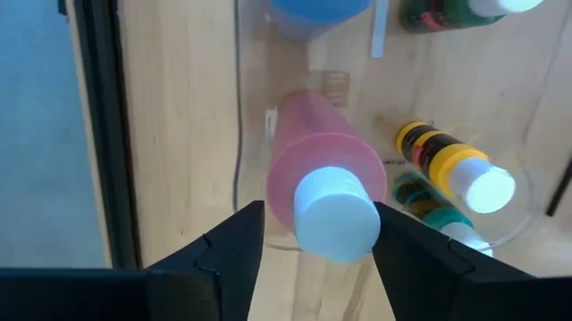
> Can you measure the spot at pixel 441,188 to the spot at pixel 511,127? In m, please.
Close to 0.124 metres.
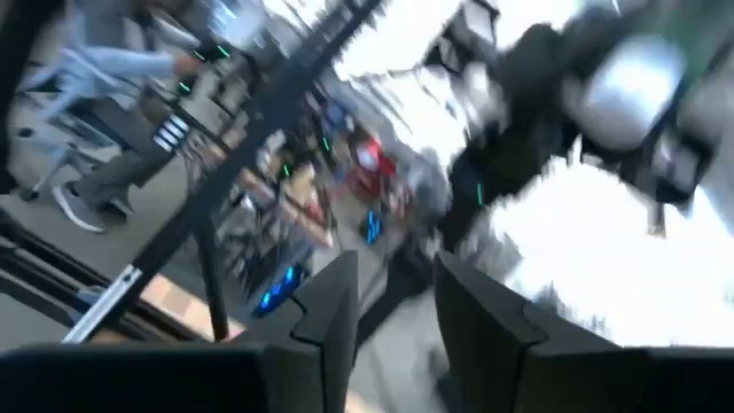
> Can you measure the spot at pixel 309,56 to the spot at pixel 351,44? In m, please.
Close to 0.067 metres.
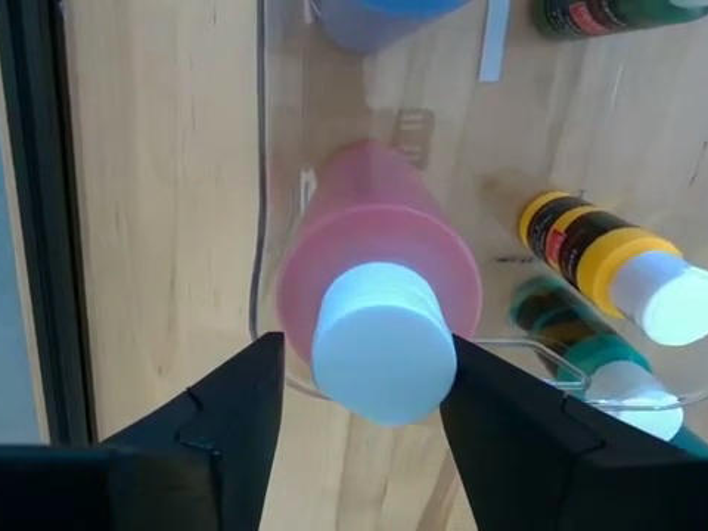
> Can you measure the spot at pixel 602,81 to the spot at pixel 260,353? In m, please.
Close to 0.221 metres.
